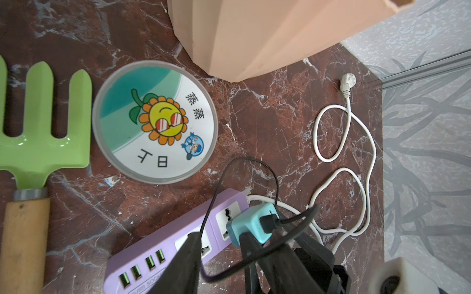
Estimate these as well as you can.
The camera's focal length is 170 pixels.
gripper lateral delta to the teal charger plug (centimetres; positive means left): -1
tool tip to the long purple power strip (centimetres): 12
measured fingertip distance to the green garden fork (centimetres): 17
TCP advance needed to reach the teal charger plug (centimetres): 5
